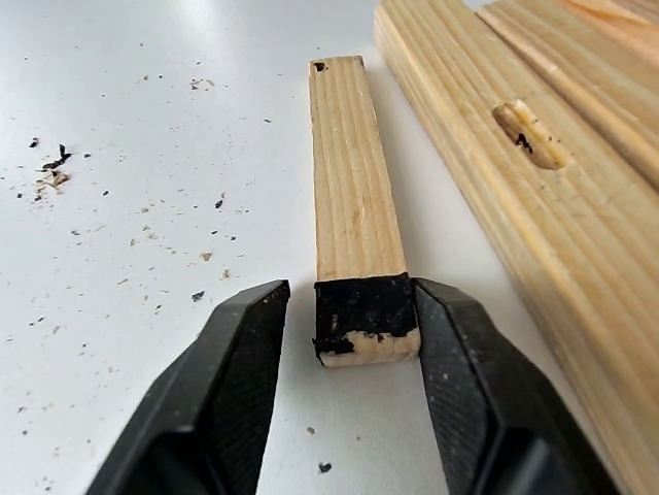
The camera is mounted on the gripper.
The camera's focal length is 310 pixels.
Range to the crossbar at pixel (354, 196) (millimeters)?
Its depth is about 111 millimeters.
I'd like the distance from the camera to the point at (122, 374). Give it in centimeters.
9.4 centimeters.
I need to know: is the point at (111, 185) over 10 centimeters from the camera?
Yes.
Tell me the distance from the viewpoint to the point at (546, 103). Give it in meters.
The camera is 0.118 meters from the point at (546, 103).
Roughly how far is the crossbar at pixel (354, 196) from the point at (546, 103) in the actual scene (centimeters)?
They're about 8.1 centimeters apart.
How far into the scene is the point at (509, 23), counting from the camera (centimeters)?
Depth: 15.6 centimeters.
